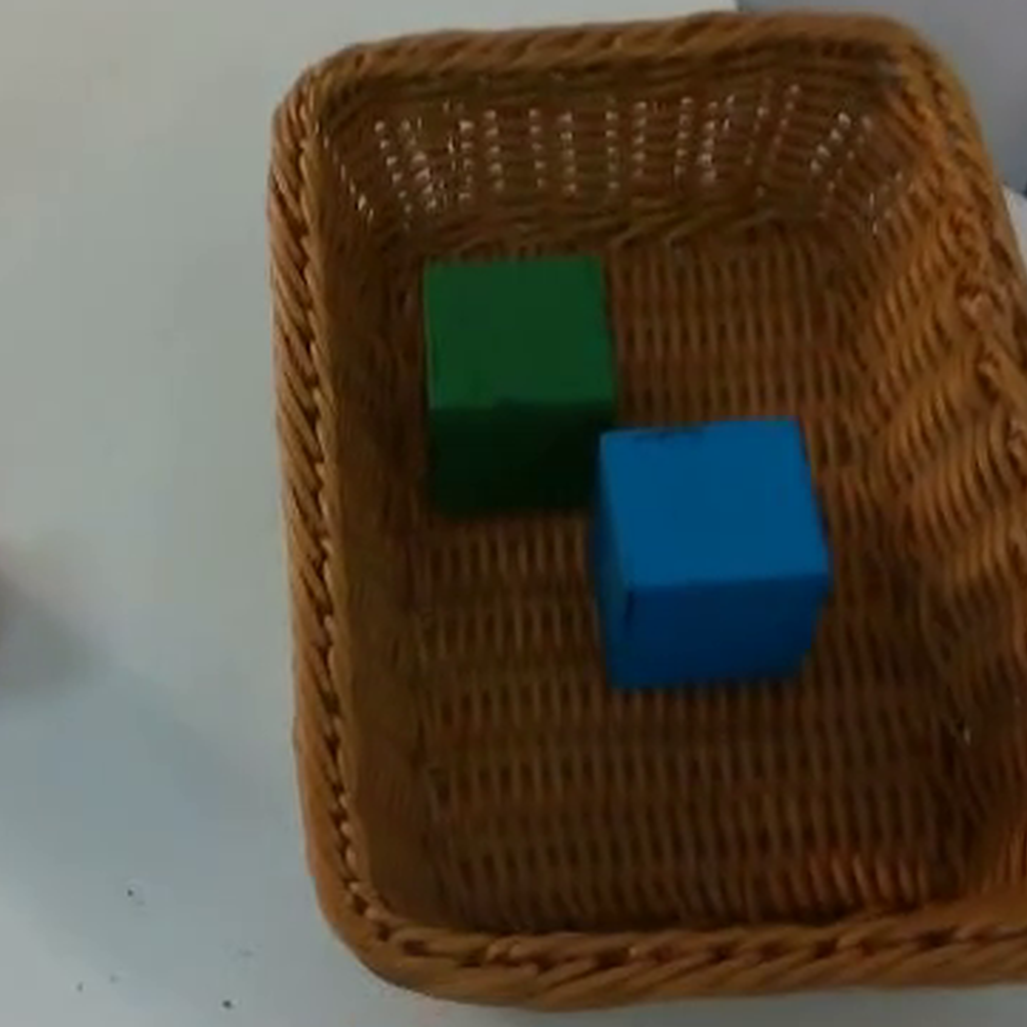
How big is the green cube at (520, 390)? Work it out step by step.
Actual size ~ 6.8 cm
Opposite edges: (518, 261), (523, 511)
Size in the image = sqrt((523 - 518)**2 + (511 - 261)**2) = 250 px
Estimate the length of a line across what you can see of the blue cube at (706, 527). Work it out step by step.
Actual size ~ 6.7 cm
Opposite edges: (698, 429), (720, 681)
Size in the image = sqrt((720 - 698)**2 + (681 - 429)**2) = 253 px
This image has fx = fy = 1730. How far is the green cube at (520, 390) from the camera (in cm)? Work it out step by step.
Depth = focal length * actual size / size in the image = 1730 * 6.8 / 250 = 47.1 cm
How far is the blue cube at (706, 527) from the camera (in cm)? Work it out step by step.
Depth = focal length * actual size / size in the image = 1730 * 6.7 / 253 = 45.8 cm
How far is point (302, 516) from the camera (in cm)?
43.6
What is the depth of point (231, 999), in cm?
44.4
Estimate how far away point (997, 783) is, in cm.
43.5
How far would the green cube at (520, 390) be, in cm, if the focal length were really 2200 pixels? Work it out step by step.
Depth = focal length * actual size / size in the image = 2200 * 6.8 / 250 = 59.8 cm
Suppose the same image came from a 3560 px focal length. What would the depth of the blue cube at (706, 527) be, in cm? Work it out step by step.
Depth = focal length * actual size / size in the image = 3560 * 6.7 / 253 = 94.3 cm
